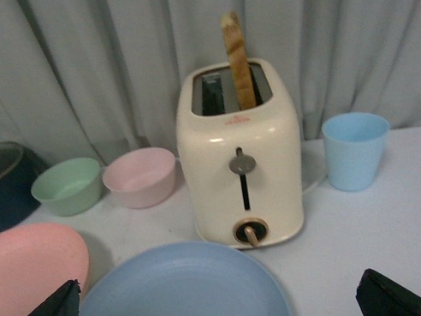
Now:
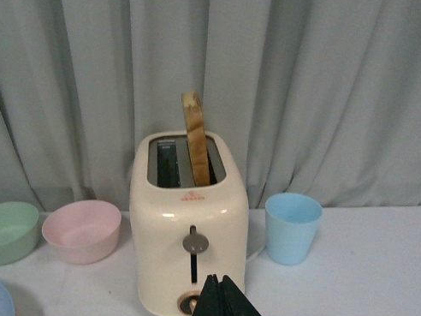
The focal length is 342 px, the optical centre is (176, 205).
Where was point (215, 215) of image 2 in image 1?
[262, 135]
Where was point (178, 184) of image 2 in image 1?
[223, 112]
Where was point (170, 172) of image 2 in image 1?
[217, 105]
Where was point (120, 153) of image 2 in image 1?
[167, 96]
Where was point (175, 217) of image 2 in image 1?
[221, 141]
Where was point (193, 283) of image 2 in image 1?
[247, 209]
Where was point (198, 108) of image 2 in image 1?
[236, 27]
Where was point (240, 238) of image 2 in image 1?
[291, 158]
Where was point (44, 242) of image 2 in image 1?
[107, 192]
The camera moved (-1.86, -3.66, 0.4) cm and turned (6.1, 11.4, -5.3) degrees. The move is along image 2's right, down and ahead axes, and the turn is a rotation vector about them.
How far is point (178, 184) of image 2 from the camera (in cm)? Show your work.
Same point in image 1: (223, 112)
Lens distortion: small
Corrected for the turn = (223, 112) rotated by (-6.1, -11.4, 5.3) degrees = (161, 152)
Parallax in y = 152 − 184 = -32 px
Pixels from centre = 152 − 205 = -53 px
Depth = (focal length × move down − pixels from centre × move ahead) ÷ parallax = (342 × (-3.66) − (-53) × 0.4) ÷ (-32) = (-1251.72 − (-21.2)) ÷ (-32) = -1230.52 ÷ (-32) = 38.5 cm
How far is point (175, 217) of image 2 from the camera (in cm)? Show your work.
Same point in image 1: (221, 141)
Lens distortion: small
Corrected for the turn = (221, 141) rotated by (-6.1, -11.4, 5.3) degrees = (156, 180)
Parallax in y = 180 − 217 = -37 px
Pixels from centre = 180 − 205 = -25 px
Depth = (focal length × move down − pixels from centre × move ahead) ÷ parallax = (342 × (-3.66) − (-25) × 0.4) ÷ (-37) = (-1251.72 − (-10)) ÷ (-37) = -1241.72 ÷ (-37) = 33.6 cm
